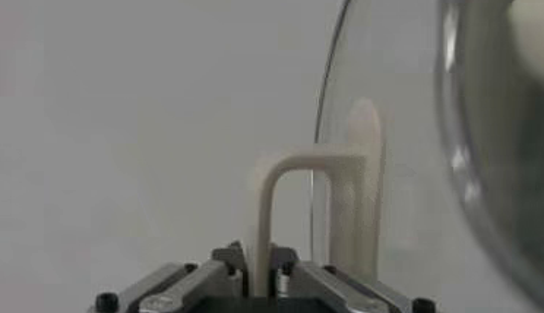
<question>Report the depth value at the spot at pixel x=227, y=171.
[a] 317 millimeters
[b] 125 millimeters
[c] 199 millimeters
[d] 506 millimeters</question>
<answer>d</answer>
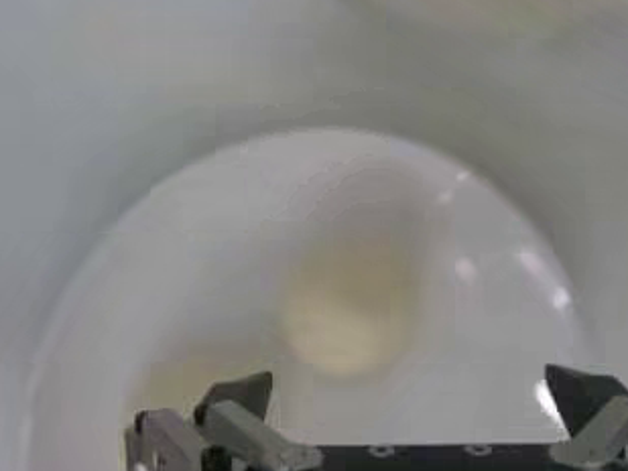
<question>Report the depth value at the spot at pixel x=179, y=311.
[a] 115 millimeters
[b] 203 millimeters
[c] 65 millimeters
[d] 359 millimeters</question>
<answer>d</answer>
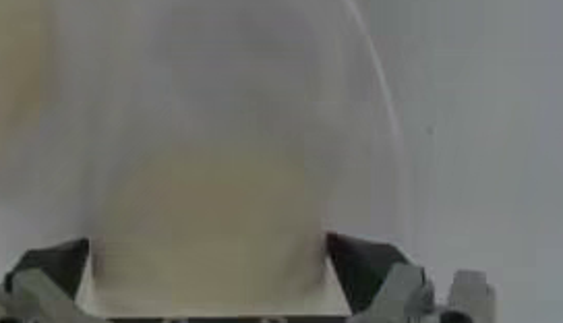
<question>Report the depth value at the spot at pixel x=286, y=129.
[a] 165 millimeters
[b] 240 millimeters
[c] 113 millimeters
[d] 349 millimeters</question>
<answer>b</answer>
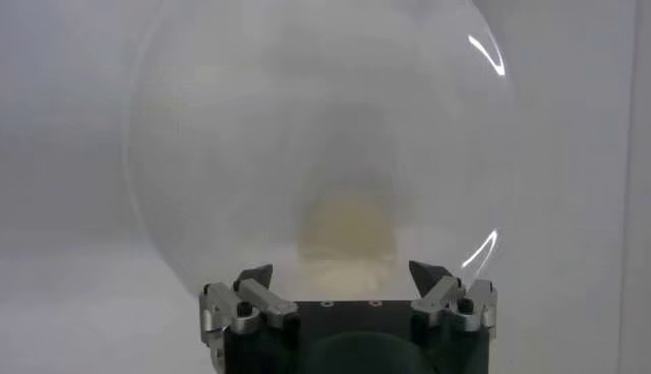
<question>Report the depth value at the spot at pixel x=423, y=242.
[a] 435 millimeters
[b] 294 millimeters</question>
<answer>b</answer>
